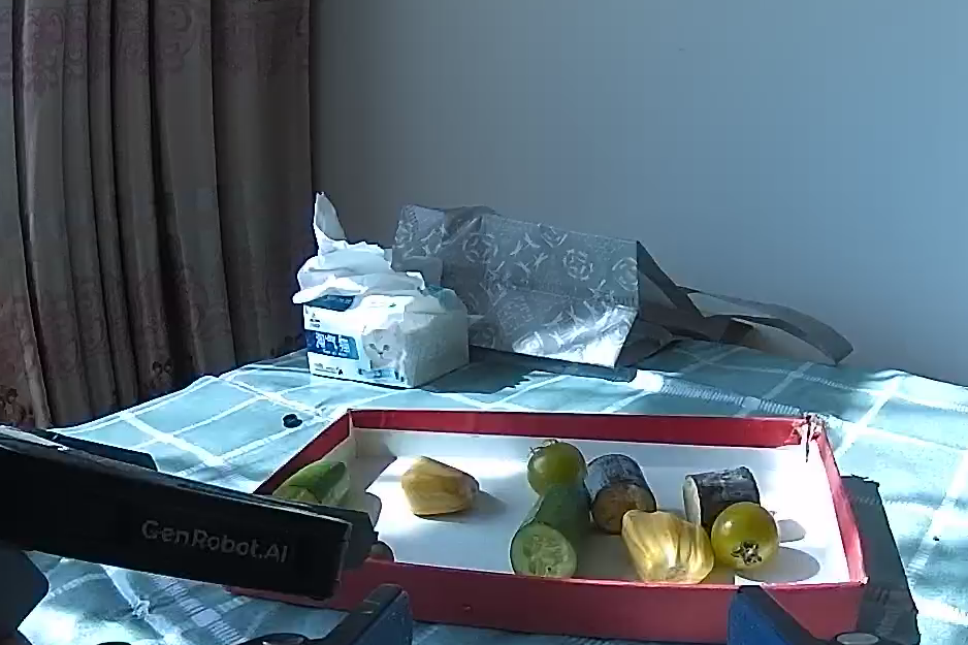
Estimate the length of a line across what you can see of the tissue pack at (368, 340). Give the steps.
True size ≈ 15.7 cm
Edges: (305, 342), (468, 337)
Size in the image = √((468 - 305)² + (342 - 337)²) = 163 px
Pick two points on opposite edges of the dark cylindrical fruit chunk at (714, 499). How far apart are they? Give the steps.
True size ≈ 4.0 cm
Edges: (684, 504), (759, 492)
Size in the image = √((759 - 684)² + (504 - 492)²) = 76 px
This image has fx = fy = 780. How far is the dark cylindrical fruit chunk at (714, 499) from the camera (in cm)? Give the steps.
Depth = focal length · true size / size in the image = 780 · 4.0 / 76 = 41.1 cm
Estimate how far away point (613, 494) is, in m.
0.409
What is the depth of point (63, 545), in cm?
13.5
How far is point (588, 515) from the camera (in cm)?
40.4
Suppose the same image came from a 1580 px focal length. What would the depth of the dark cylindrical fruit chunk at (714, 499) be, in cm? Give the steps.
Depth = focal length · true size / size in the image = 1580 · 4.0 / 76 = 83.2 cm
